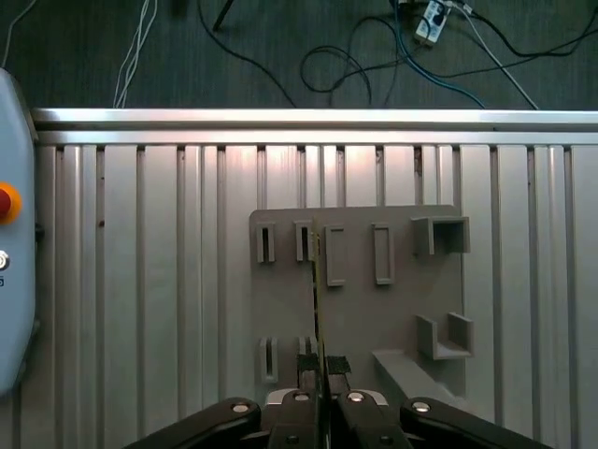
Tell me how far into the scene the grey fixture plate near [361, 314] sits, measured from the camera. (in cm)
Maybe 36.3 cm.
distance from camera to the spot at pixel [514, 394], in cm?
It's roughly 37.4 cm from the lens.
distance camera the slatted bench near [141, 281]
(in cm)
Looks like 36.5 cm.
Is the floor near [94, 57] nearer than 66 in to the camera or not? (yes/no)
yes
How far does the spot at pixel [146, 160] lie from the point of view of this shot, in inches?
14.5 in, roughly.
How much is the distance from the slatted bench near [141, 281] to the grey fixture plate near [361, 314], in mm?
I get 219 mm.
